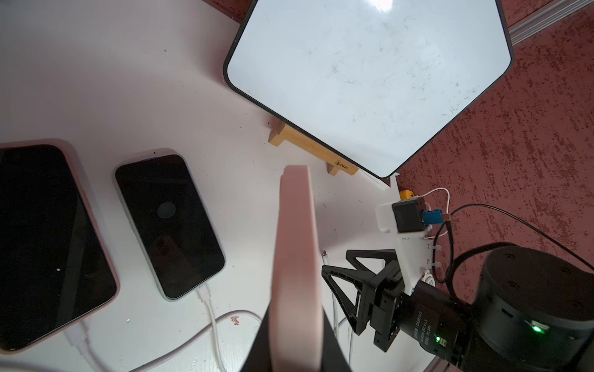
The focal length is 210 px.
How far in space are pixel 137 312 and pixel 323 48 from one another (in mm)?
360

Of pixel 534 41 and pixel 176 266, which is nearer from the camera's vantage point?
pixel 176 266

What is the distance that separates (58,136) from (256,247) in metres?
0.24

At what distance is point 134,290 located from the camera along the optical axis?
21.1cm

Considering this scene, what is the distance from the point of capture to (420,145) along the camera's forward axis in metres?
0.46

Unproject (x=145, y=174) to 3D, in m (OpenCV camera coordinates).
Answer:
(-0.169, -0.011, 0.236)

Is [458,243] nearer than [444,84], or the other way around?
[444,84]

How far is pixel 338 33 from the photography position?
273 millimetres

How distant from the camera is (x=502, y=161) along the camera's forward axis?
54.3 centimetres

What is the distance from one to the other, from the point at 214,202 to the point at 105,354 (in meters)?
0.17

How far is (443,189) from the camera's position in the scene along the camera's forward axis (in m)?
0.64

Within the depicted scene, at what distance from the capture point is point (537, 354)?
14.2cm

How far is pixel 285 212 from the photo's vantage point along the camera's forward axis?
0.233ft

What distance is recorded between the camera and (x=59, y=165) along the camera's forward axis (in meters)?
0.19

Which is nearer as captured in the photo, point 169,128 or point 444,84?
point 169,128

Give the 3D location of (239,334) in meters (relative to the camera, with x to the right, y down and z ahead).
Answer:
(-0.070, 0.177, 0.263)

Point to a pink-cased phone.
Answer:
(295, 245)

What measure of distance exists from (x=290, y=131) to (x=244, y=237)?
167mm
